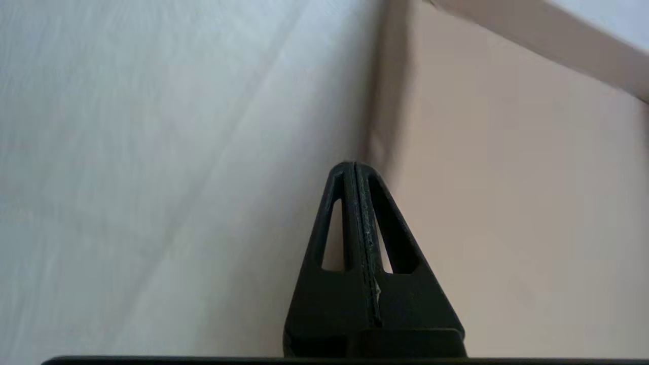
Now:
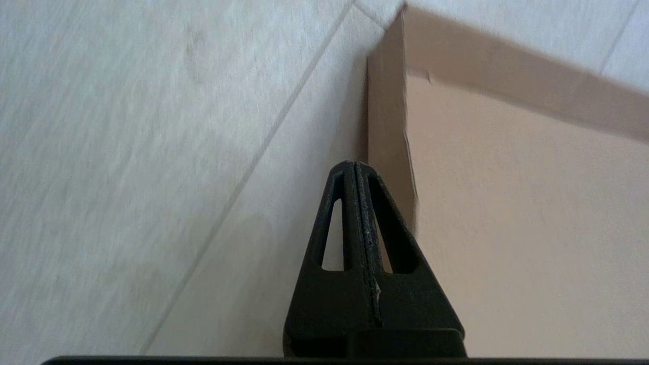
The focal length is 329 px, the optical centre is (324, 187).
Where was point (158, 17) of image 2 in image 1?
out of view
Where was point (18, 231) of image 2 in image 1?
[96, 121]
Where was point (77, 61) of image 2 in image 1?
out of view
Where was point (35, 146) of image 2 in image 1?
[104, 53]
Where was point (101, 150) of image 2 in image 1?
[154, 57]
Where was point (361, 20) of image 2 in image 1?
out of view
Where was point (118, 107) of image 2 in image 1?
[166, 21]
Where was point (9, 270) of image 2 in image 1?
[92, 151]
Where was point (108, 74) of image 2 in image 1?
out of view
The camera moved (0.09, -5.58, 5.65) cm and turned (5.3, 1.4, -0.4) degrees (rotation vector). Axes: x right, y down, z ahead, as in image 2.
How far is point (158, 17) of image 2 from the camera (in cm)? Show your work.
Same point in image 1: out of view, so can't triangulate
Estimated depth ≈ 21.2 cm
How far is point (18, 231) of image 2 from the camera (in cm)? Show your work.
Same point in image 1: (96, 121)
Lens distortion: small
Without the rotation = (96, 121) rotated by (-5.3, -1.4, 0.4) degrees = (88, 150)
Parallax in y = 150 - 231 = -81 px
Pixels from centre = 150 - 187 = -37 px
Depth = (focal length × move down - pixels from centre × move ahead) / parallax = (329 × (-5.58) - (-37) × 5.65) / (-81) = (-1835.82 - (-209.05)) / (-81) = -1626.77 / (-81) = 20.1 cm
